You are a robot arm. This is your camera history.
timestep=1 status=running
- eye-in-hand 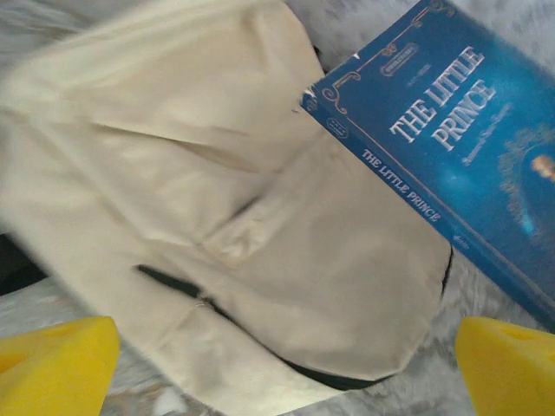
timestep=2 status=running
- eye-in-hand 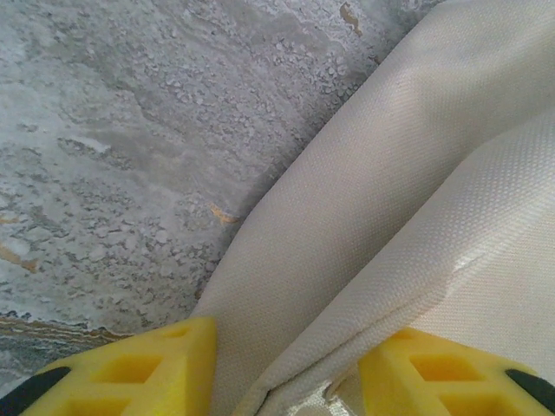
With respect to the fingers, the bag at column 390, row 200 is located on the right.
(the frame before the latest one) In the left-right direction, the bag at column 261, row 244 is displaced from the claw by 2.0 centimeters to the left.
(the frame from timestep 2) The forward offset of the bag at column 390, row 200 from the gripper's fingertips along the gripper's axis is 2.5 centimeters.
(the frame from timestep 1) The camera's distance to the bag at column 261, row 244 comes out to 28.5 centimeters.
